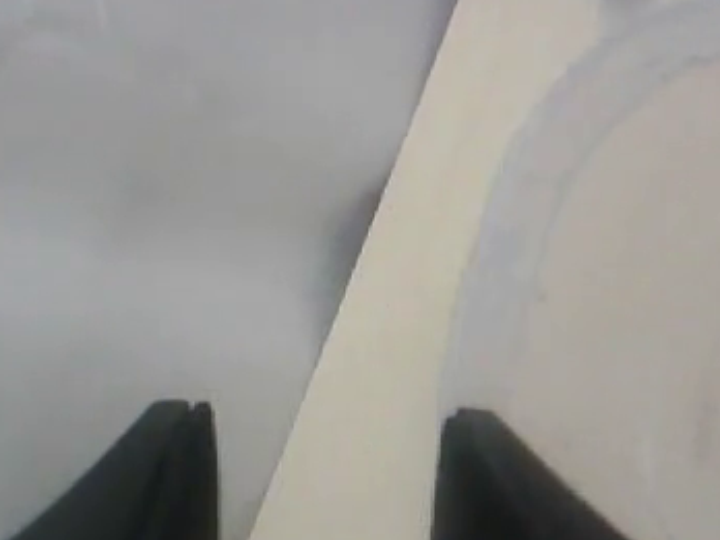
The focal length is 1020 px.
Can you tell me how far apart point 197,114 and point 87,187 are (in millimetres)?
60

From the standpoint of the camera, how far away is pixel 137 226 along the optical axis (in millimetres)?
471

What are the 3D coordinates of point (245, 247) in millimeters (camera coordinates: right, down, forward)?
(-56, -11, 495)

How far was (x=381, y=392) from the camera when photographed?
1.591 feet

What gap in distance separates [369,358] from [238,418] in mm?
74

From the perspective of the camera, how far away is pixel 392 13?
49.9 cm

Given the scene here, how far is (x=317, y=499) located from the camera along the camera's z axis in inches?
20.00

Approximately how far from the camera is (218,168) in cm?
48.0

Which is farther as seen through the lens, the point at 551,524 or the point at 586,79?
the point at 586,79

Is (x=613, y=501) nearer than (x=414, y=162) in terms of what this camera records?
Yes

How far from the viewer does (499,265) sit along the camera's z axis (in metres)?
0.43

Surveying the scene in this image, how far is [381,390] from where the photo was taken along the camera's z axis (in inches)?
19.09

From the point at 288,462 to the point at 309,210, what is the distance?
138mm

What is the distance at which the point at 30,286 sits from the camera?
45.7 centimetres

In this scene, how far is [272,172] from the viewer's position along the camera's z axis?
49.2 centimetres

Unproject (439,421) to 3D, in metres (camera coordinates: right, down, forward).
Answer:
(0.034, 0.065, 0.439)

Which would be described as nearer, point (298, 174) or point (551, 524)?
point (551, 524)

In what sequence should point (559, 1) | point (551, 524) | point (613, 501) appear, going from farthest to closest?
point (559, 1)
point (613, 501)
point (551, 524)

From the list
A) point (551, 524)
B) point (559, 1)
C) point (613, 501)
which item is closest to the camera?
point (551, 524)

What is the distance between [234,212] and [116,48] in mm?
94

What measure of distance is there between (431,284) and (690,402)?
0.538 ft

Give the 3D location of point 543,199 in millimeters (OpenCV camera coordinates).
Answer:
(75, -29, 418)

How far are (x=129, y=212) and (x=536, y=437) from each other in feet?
0.69
